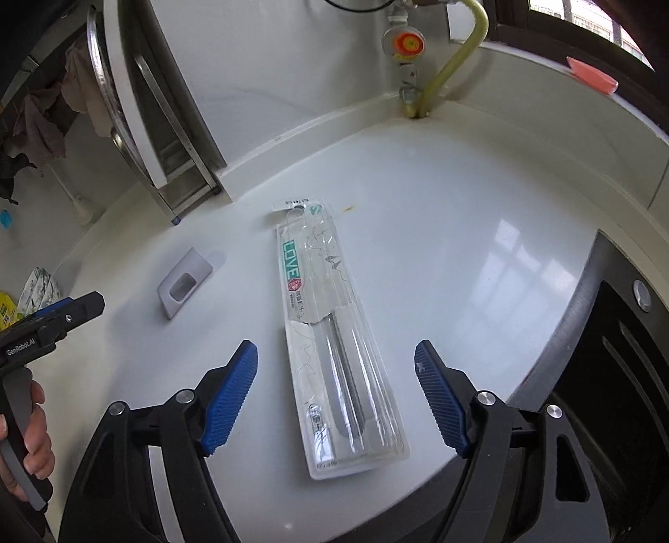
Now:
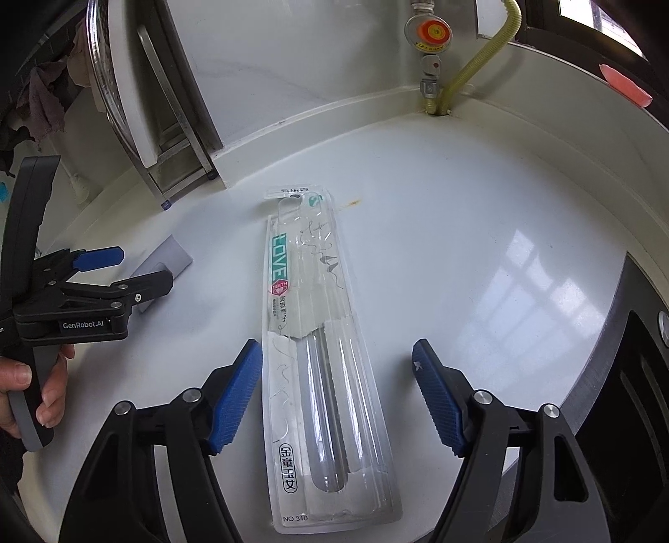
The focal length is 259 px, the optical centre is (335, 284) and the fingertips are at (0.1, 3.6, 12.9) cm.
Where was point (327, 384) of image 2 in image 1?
[342, 354]
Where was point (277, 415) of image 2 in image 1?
[304, 383]
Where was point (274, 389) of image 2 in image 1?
[300, 363]
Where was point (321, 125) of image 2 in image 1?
[313, 138]
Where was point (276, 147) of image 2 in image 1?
[274, 161]
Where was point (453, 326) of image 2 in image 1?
[451, 313]
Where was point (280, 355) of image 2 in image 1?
[301, 338]
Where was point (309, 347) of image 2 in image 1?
[323, 329]
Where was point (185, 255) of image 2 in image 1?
[206, 264]
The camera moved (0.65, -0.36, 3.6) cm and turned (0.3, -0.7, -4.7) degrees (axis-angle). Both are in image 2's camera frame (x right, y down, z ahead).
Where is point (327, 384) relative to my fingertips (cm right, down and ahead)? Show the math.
Match in image 1: (342, 354)
Lens distortion: too large to triangulate
Estimated depth ≈ 12.2 cm
Right of the camera ≈ -0.4 cm
Down from the camera ≈ 4.9 cm
From the fingertips = (right, down, depth) - fingertips = (-0.4, 4.9, 12.2) - (0.1, 3.6, 12.9) = (-0.5, 1.3, -0.7) cm
Between the fingers? maybe
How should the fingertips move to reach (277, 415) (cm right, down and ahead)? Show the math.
Match in image 1: (304, 383)
Lens distortion: too large to triangulate
Estimated depth ≈ 11.3 cm
Right of the camera ≈ -2.9 cm
Down from the camera ≈ 6.4 cm
From the fingertips = (right, down, depth) - fingertips = (-2.9, 6.4, 11.3) - (0.1, 3.6, 12.9) = (-3.0, 2.8, -1.6) cm
Between the fingers? no
